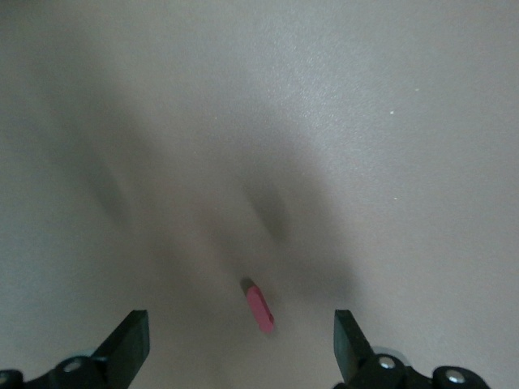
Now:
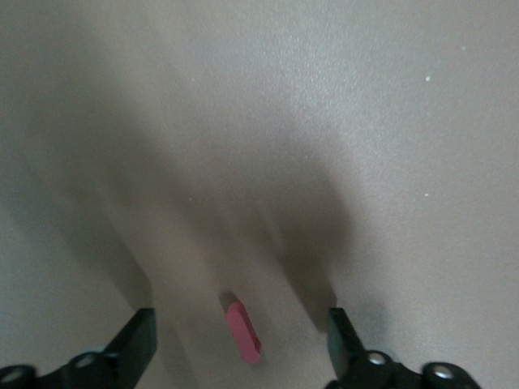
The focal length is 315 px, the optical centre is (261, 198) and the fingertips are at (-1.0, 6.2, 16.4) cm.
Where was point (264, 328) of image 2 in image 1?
[276, 305]
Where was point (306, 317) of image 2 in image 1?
[308, 295]
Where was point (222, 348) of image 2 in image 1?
[244, 323]
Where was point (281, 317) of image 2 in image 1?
[289, 296]
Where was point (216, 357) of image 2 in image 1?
[239, 330]
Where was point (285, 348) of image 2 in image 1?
[293, 320]
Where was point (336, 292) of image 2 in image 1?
[331, 275]
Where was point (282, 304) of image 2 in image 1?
[289, 286]
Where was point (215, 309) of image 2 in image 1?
[235, 292]
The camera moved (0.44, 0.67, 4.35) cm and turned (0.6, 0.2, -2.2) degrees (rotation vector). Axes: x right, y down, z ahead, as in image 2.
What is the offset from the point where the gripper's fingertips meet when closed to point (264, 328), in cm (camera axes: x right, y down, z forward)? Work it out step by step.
Match in image 1: (276, 305)
Lens distortion: small
With the camera's turn undone = (276, 305) rotated by (-0.6, -0.2, 2.2) degrees = (271, 309)
Parallax in y = 309 - 328 = -19 px
Pixels from centre = 309 - 198 = 111 px
Depth = (focal length × move down - pixels from centre × move ahead) / parallax = (315 × 0.67 - 111 × 4.35) / (-19) = (211.05 - 482.85) / (-19) = -271.8 / (-19) = 14.3 cm
Right of the camera = (x - centre x) × depth / focal length = (264 - 261) × 14.3 / 315 = 0.1 cm
Down from the camera = (y - centre y) × depth / focal length = (328 - 198) × 14.3 / 315 = 5.9 cm
Offset = (right, down, depth) - fingertips = (0.1, 5.9, 14.3) - (-1.0, 6.2, 16.4) = (1.1, -0.3, -2.1) cm
Between the fingers? yes
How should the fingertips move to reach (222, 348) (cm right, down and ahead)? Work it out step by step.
Match in image 1: (244, 323)
Lens distortion: small
With the camera's turn undone = (244, 323) rotated by (-0.6, -0.2, 2.2) degrees = (238, 326)
Parallax in y = 326 - 348 = -22 px
Pixels from centre = 326 - 198 = 128 px
Depth = (focal length × move down - pixels from centre × move ahead) / parallax = (315 × 0.67 - 128 × 4.35) / (-22) = (211.05 - 556.8) / (-22) = -345.75 / (-22) = 15.7 cm
Right of the camera = (x - centre x) × depth / focal length = (222 - 261) × 15.7 / 315 = -1.9 cm
Down from the camera = (y - centre y) × depth / focal length = (348 - 198) × 15.7 / 315 = 7.5 cm
Offset = (right, down, depth) - fingertips = (-1.9, 7.5, 15.7) - (-1.0, 6.2, 16.4) = (-0.9, 1.3, -0.7) cm
Between the fingers? maybe
